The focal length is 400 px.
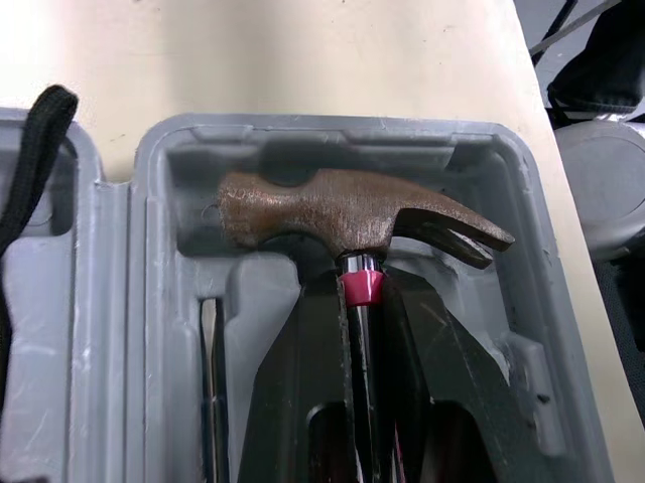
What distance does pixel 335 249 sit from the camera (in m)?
0.097

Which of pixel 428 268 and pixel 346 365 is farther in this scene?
pixel 428 268

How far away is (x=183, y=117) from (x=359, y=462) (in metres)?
0.092

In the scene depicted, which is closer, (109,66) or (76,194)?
(76,194)

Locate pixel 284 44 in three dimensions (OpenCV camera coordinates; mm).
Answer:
(-15, -69, 139)

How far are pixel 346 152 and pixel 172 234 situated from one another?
5.4cm

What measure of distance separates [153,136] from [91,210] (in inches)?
0.96

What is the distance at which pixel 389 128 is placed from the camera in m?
0.116

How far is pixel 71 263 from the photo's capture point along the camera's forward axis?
0.092 meters

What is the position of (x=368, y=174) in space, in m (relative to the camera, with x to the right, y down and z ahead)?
(0.011, -0.017, 0.104)

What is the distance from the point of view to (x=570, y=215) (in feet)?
0.473

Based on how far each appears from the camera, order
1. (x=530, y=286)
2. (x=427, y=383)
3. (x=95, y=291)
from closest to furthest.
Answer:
(x=427, y=383) < (x=95, y=291) < (x=530, y=286)

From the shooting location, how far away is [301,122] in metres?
0.111

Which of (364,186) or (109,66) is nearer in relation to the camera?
(364,186)

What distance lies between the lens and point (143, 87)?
12.3cm

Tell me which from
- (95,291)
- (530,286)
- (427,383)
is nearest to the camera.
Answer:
(427,383)

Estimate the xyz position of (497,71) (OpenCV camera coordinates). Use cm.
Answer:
(6.8, -6.7, 15.7)

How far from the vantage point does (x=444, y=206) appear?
101 millimetres

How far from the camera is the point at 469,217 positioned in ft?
0.332

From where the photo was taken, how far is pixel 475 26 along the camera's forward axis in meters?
0.161

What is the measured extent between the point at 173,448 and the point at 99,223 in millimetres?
56

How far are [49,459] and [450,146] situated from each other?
127 millimetres

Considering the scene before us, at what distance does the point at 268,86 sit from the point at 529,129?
10.0 cm
